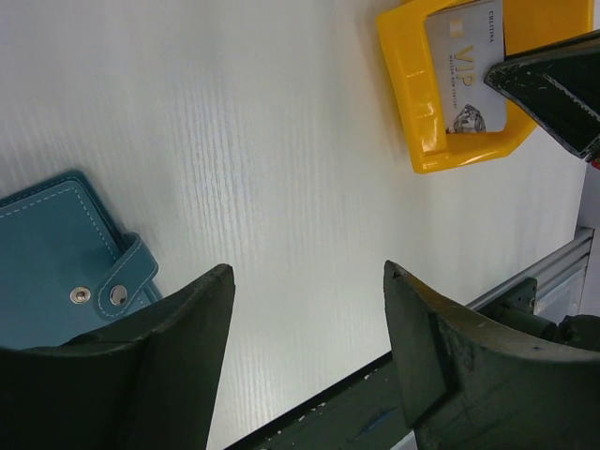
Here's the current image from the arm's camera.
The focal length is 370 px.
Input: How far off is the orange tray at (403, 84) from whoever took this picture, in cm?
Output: 25.5 cm
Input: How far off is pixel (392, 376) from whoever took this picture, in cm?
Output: 37.9 cm
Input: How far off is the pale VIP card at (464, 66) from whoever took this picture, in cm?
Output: 25.8 cm
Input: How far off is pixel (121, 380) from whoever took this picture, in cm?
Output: 6.2 cm
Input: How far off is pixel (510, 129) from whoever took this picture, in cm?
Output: 27.8 cm
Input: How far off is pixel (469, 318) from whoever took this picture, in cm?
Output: 8.9 cm
